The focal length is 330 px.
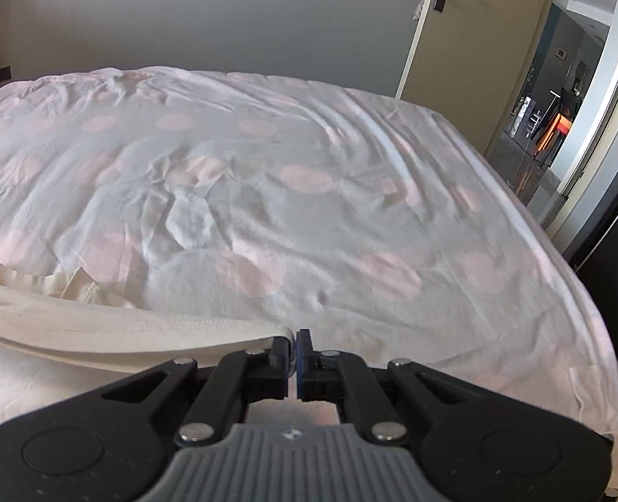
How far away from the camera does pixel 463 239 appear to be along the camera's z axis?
436 mm

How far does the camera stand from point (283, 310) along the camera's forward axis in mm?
296

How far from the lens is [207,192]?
390 mm

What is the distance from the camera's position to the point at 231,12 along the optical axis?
1204mm

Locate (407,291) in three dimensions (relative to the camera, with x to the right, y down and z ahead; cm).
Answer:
(10.7, 4.4, 34.3)

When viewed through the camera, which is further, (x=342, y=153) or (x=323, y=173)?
(x=342, y=153)

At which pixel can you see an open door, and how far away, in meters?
[474, 51], 1.289 meters

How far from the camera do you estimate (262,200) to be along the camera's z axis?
1.306 ft

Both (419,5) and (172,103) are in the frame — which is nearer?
(172,103)

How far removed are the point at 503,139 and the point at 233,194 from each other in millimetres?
3374

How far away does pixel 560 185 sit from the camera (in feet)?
7.204

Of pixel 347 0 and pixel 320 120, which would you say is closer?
pixel 320 120

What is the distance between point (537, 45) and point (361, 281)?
6.732 ft

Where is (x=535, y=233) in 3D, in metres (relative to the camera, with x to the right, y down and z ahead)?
(0.424, -0.035, 0.506)

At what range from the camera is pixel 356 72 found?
56.69 inches

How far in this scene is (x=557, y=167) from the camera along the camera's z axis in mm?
2249

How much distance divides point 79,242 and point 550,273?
0.668m

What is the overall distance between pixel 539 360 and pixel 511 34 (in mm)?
1788
